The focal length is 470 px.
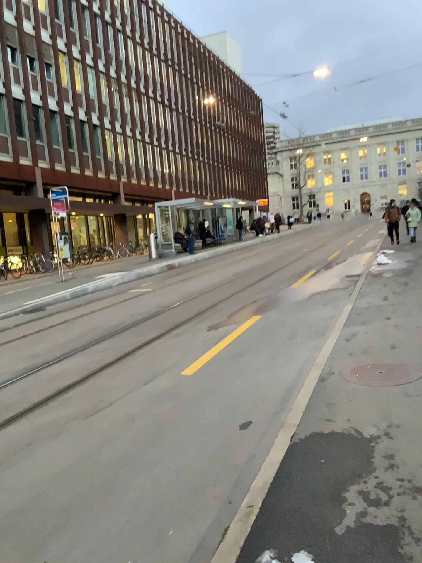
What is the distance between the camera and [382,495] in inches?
100

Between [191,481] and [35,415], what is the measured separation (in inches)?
83.1

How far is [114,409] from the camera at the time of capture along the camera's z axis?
4559 mm

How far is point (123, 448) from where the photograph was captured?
3.71 metres

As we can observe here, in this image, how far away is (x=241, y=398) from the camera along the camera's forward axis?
446cm

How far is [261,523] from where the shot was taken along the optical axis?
2.47 meters

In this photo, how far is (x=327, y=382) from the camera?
4359 mm

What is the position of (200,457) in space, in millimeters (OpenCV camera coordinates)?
(-73, 1330, 3424)

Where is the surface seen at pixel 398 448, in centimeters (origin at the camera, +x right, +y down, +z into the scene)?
(120, 111, 301)

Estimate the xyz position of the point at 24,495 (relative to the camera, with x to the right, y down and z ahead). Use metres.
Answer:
(-1.25, 1.48, 3.16)

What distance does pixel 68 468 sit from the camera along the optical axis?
3482 mm

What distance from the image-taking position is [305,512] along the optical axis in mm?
2482

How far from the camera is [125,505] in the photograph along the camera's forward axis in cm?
292

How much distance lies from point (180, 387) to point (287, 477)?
225cm

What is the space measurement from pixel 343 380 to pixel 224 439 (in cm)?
136
